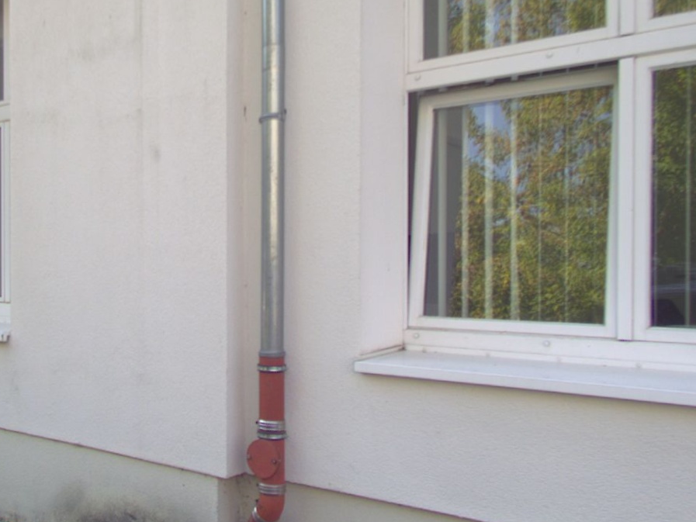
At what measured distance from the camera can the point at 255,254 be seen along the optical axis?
3.53 m

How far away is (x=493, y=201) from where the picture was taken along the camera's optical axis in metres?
3.65

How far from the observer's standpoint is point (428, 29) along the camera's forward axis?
3516 millimetres

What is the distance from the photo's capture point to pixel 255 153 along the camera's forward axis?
11.6 feet

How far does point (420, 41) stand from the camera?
3.55 m

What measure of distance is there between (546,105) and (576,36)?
0.28 metres

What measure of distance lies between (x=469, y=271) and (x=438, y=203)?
33cm

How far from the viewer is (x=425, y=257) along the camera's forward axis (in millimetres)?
3594

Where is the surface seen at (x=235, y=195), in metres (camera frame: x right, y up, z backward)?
(-0.50, 0.28, -3.43)

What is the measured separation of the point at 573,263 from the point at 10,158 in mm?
3408

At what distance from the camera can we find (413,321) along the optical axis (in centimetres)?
349

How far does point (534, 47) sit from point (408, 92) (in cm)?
53

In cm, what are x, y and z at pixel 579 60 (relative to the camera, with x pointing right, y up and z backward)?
(92, 80, -346)

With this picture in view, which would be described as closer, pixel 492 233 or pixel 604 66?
pixel 604 66

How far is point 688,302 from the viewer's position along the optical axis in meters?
3.08

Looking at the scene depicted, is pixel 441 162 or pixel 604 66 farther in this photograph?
pixel 441 162

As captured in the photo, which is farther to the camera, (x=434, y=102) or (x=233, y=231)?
(x=434, y=102)

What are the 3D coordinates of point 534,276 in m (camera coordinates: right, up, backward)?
(0.74, -0.06, -3.39)

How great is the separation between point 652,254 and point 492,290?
1.94 ft

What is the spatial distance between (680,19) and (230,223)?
1.84m

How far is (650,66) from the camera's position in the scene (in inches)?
123
